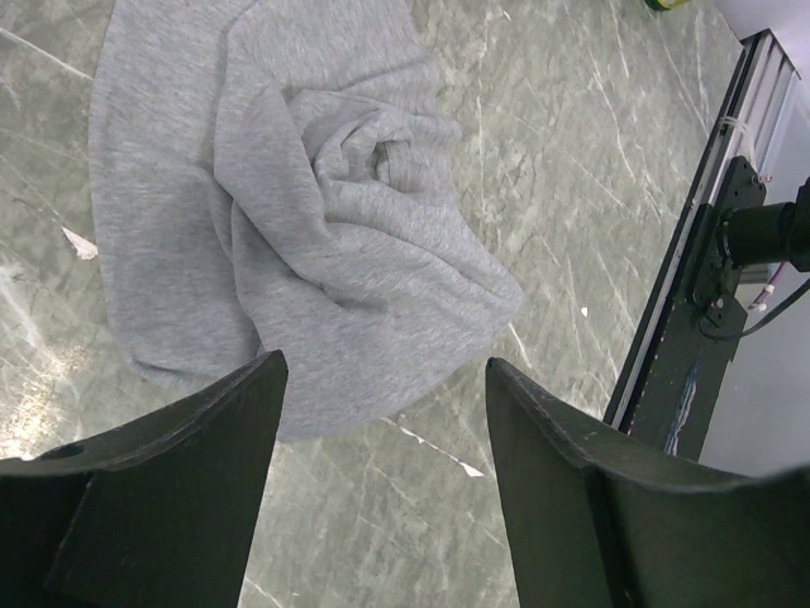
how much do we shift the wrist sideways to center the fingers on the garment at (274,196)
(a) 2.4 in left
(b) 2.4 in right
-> a
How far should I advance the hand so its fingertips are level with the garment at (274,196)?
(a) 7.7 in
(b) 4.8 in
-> b
